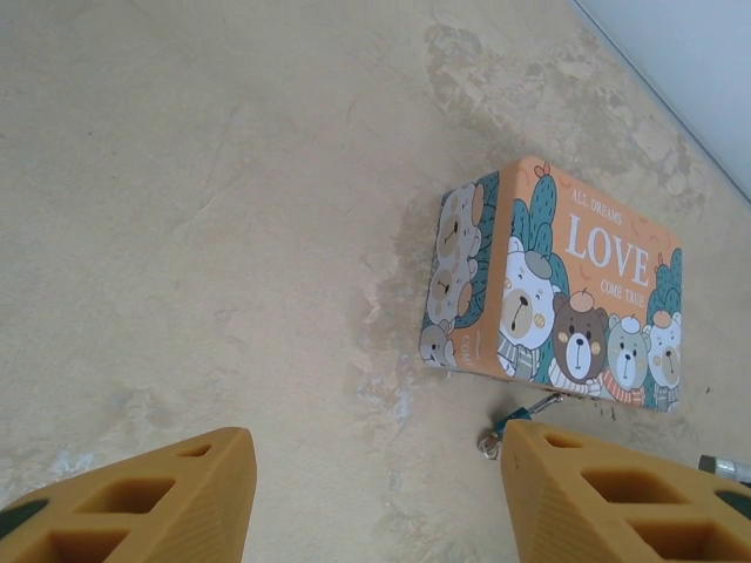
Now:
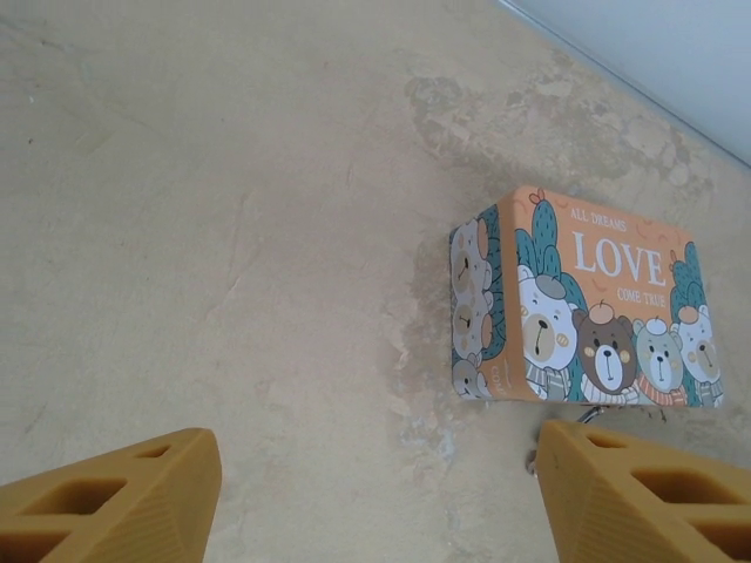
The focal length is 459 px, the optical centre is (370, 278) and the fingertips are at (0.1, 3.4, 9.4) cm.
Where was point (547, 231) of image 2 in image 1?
[545, 208]
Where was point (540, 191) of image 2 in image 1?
[546, 165]
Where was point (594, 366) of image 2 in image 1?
[565, 352]
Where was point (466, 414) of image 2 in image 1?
[427, 380]
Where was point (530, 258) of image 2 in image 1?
[524, 232]
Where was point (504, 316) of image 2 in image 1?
[485, 286]
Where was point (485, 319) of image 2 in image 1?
[465, 287]
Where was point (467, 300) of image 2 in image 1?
[450, 266]
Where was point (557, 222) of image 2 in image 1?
[557, 200]
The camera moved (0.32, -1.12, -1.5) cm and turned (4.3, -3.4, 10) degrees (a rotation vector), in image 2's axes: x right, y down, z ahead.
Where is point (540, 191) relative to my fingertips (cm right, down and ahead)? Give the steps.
In image 1: (546, 165)
Lens distortion: small
Without the rotation = (546, 165) rotated by (-4.3, 3.4, -10) degrees = (555, 167)
Disparity in y = 167 - 191 = -24 px
Pixels from centre = 167 - 278 = -111 px
Depth = (focal length × move down - pixels from centre × move ahead) / disparity = (459 × (-1.12) - (-111) × (-1.5)) / (-24) = (-514.08 - 166.5) / (-24) = -680.58 / (-24) = 28.4 cm
Right of the camera = (x - centre x) × depth / focal length = (540 - 370) × 28.4 / 459 = 10.5 cm
Down from the camera = (y - centre y) × depth / focal length = (191 - 278) × 28.4 / 459 = -5.4 cm
From the fingertips = (right, down, depth) - fingertips = (10.5, -5.4, 28.4) - (0.1, 3.4, 9.4) = (10.4, -8.8, 19.0) cm
Is that point where the fingertips would close? no
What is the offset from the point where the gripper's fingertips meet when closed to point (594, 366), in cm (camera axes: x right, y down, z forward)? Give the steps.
In image 1: (565, 352)
Lens distortion: small
Without the rotation = (565, 352) rotated by (-4.3, 3.4, -10) degrees = (614, 351)
Disparity in x = 614 - 594 = 20 px
Pixels from centre = 614 - 370 = 244 px
Depth = (focal length × move right - pixels from centre × move ahead) / disparity = (459 × 0.32 - 244 × (-1.5)) / 20 = (146.88 - (-366)) / 20 = 512.88 / 20 = 25.6 cm
Right of the camera = (x - centre x) × depth / focal length = (594 - 370) × 25.6 / 459 = 12.5 cm
Down from the camera = (y - centre y) × depth / focal length = (366 - 278) × 25.6 / 459 = 4.9 cm
From the fingertips = (right, down, depth) - fingertips = (12.5, 4.9, 25.6) - (0.1, 3.4, 9.4) = (12.4, 1.5, 16.2) cm
Is that point where the fingertips would close? no
